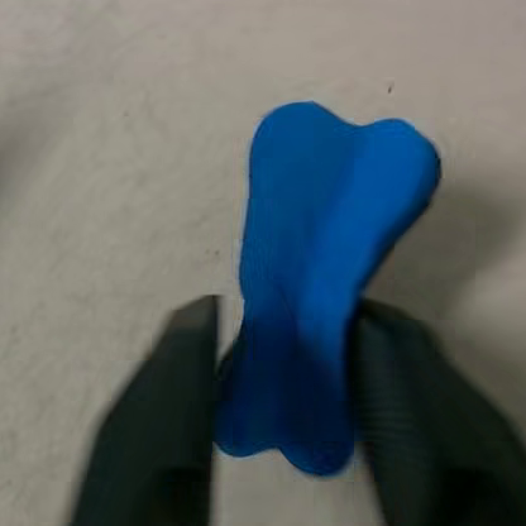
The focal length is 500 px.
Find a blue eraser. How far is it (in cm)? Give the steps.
Pixel: (338, 186)
Endpoints: (286, 456), (353, 124)
Size in the image = √((353 - 286)² + (456 - 124)²) = 339 px
Physical size ≈ 6.4 cm
Distance from the camera = focal length · physical size / size in the image = 500 · 6.4 / 339 = 9.4 cm
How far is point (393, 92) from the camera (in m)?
0.129
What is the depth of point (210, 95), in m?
0.147
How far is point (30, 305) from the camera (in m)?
0.142
